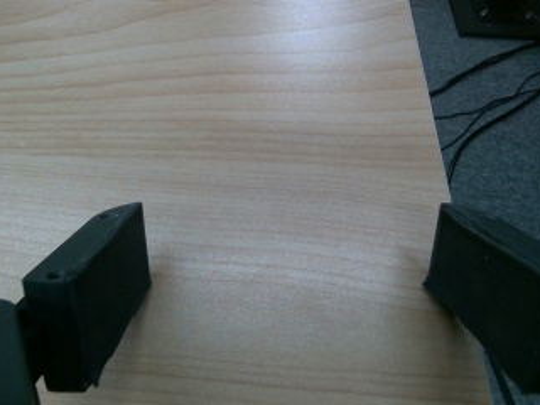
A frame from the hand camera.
**Do you think the spot at pixel (x=436, y=243) or the spot at pixel (x=495, y=122) is closer to the camera?**
Should be the spot at pixel (x=436, y=243).

**how far is it the spot at pixel (x=319, y=186) to the spot at pixel (x=355, y=108)**
They're about 3.6 centimetres apart.

**Where along the depth axis is the spot at pixel (x=149, y=279), counting from the camera?**
Estimated at 10.0 centimetres.

**Tell me which of the spot at pixel (x=311, y=193) and the spot at pixel (x=456, y=85) is more distant from the lens.**
The spot at pixel (x=456, y=85) lies farther out.

**Could you tell me how far apart the spot at pixel (x=456, y=85) and the spot at pixel (x=311, y=193) really are?**
roughly 127.1 centimetres

